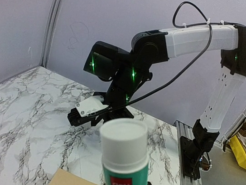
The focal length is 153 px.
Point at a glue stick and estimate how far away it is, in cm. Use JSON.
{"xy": [124, 151], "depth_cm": 4.8}
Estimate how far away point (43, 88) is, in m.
0.518
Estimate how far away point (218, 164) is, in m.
0.533
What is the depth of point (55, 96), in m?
0.511
